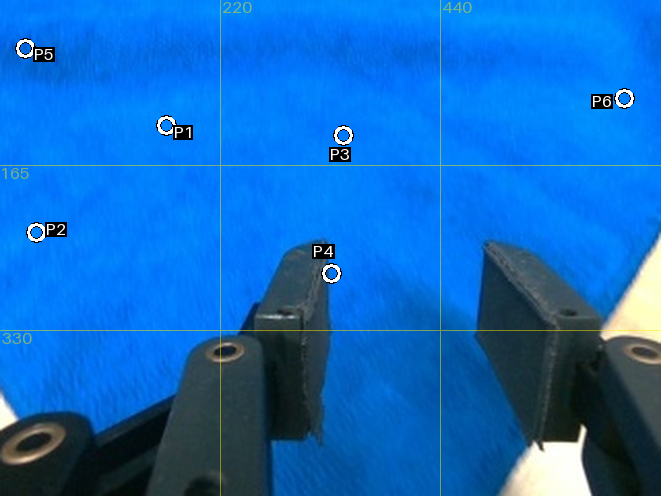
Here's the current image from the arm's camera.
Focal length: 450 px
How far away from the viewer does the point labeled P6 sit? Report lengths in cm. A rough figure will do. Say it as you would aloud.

sixteen centimetres

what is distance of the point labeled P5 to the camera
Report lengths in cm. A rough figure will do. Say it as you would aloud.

eighteen centimetres

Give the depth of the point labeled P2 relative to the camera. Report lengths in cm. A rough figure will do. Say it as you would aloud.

fifteen centimetres

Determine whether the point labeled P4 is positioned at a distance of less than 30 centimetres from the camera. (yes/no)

yes

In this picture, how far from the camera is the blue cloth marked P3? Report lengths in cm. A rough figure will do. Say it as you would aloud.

sixteen centimetres

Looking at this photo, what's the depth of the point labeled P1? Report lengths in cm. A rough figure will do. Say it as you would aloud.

sixteen centimetres

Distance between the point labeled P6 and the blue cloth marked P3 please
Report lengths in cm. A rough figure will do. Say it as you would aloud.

ten centimetres

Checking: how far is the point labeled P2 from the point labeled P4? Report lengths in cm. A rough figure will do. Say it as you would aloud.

nine centimetres

